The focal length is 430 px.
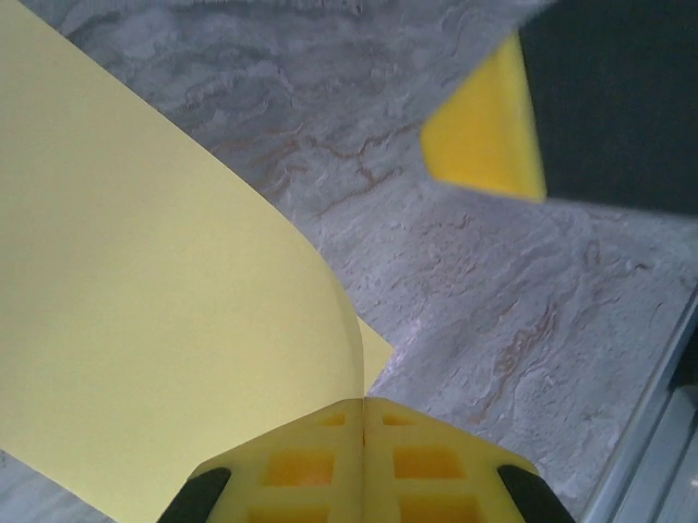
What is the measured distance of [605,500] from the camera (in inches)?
8.68

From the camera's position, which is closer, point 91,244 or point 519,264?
point 91,244

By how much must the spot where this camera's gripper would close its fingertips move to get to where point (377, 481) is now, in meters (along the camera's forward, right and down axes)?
(-0.033, 0.002, -0.004)

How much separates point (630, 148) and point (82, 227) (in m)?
0.150

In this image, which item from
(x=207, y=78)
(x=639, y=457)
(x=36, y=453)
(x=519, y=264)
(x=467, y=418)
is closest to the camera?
(x=36, y=453)

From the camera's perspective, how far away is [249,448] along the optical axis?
0.228ft

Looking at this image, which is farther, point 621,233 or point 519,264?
point 621,233

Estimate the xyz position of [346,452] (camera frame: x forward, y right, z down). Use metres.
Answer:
(0.068, -0.001, 0.030)

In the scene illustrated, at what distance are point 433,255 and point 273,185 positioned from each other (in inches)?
3.03

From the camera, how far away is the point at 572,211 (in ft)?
0.768

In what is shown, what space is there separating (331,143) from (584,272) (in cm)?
15.6

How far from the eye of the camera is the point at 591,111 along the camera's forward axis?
0.256ft

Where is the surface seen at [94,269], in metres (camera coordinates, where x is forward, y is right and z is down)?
(0.136, -0.083, 0.002)

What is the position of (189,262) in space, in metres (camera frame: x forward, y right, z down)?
(0.148, -0.057, 0.000)

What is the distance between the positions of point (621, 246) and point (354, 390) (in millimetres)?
184

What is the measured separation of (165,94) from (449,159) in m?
0.108

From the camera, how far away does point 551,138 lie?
0.086m

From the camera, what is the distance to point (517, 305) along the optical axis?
0.689 feet

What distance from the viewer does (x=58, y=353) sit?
129mm

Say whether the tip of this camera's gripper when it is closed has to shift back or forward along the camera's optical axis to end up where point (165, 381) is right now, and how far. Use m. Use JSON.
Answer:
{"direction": "forward", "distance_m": 0.048}

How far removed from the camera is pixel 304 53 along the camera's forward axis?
178mm

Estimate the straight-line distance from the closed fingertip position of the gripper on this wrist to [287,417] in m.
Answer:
0.072

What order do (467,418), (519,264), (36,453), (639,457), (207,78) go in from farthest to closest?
(639,457) → (519,264) → (467,418) → (207,78) → (36,453)

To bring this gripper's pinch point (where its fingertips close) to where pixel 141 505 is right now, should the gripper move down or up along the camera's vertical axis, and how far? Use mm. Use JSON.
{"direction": "down", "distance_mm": 42}

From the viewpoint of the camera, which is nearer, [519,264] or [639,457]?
[519,264]

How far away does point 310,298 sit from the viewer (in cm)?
16.6

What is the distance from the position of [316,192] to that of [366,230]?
2.6 centimetres
